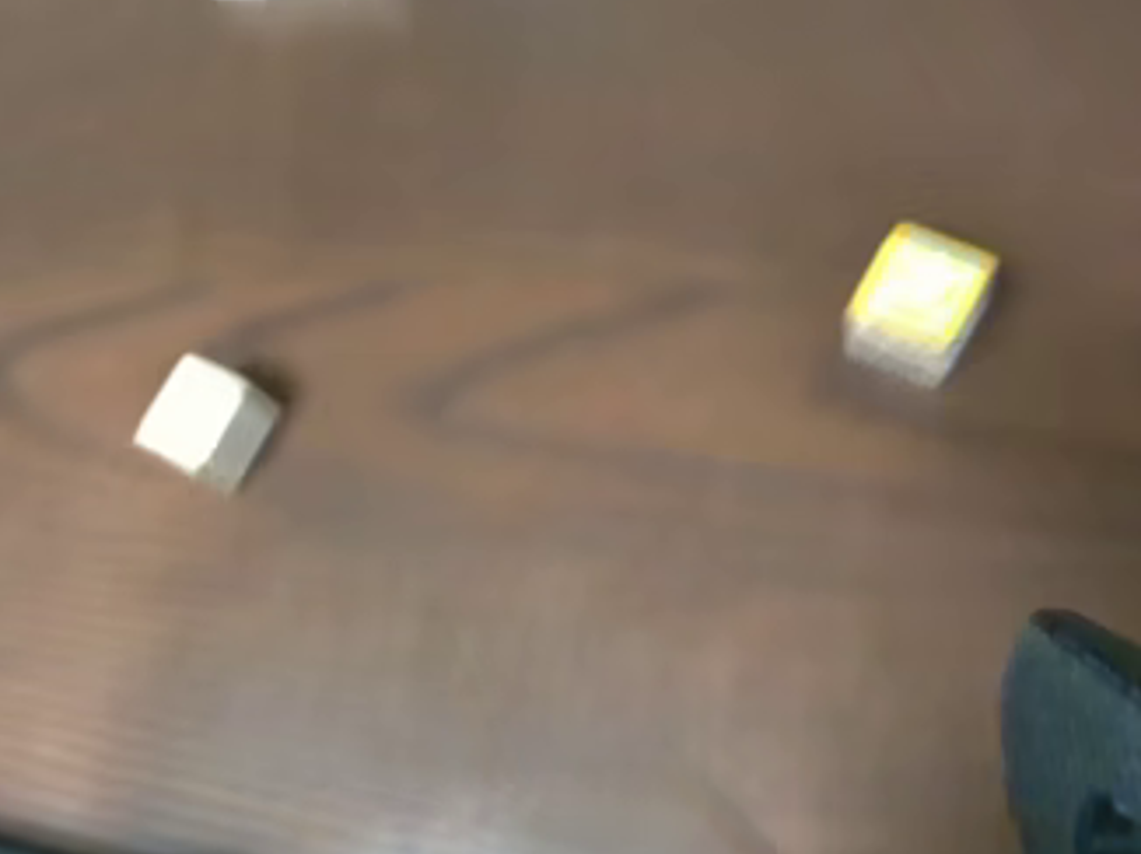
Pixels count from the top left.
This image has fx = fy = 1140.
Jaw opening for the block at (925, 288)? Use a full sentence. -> The width across the block at (925, 288) works out to 3.2 cm.
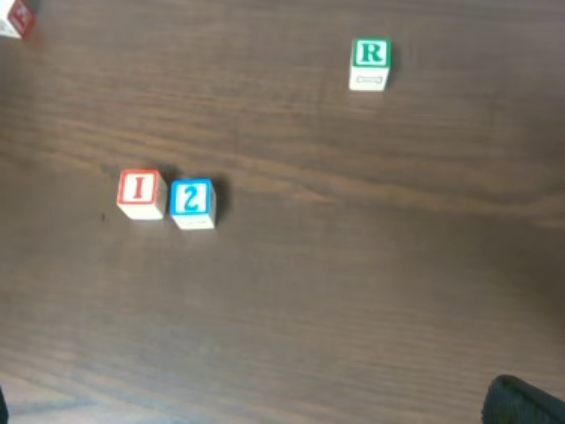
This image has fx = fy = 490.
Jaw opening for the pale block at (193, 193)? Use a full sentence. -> The width across the pale block at (193, 193) works out to 3.3 cm.
